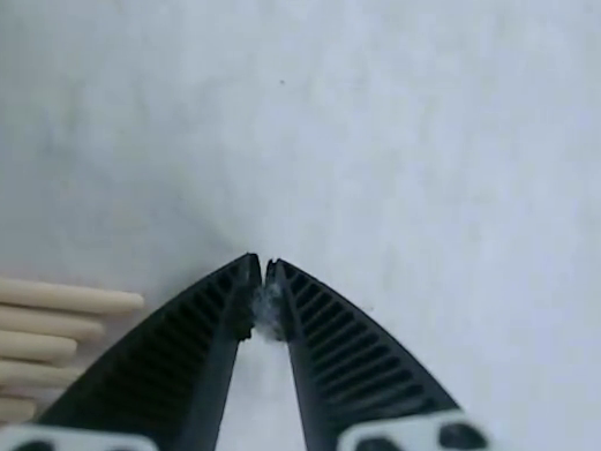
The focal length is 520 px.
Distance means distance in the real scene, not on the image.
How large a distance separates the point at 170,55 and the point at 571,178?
0.135m

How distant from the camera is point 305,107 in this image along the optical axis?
156 millimetres

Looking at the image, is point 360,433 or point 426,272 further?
point 426,272

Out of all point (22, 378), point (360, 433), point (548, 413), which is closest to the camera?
point (360, 433)

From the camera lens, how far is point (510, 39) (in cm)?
16.7

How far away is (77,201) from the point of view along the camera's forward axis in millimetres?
141

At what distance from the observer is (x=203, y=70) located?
0.148m

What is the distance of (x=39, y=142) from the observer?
0.138 meters

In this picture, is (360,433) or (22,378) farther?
(22,378)

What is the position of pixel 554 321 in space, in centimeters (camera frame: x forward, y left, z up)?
(18.5, -8.7, -3.3)

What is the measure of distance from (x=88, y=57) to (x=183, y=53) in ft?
0.084

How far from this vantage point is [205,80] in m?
0.148

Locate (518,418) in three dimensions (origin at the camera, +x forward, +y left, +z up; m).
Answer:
(0.189, -0.076, -0.067)

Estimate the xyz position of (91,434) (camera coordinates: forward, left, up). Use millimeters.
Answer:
(80, 32, -32)

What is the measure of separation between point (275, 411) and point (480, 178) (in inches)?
3.87

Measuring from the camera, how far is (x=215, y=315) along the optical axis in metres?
0.111

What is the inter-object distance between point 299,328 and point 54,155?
0.273 ft

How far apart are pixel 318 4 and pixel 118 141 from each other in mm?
72

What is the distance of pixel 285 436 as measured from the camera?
6.54 inches

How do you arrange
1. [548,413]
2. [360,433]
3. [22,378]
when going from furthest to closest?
[548,413] → [22,378] → [360,433]

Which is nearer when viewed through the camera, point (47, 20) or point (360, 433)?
point (360, 433)

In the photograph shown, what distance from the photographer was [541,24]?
0.170m

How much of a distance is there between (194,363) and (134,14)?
99 millimetres
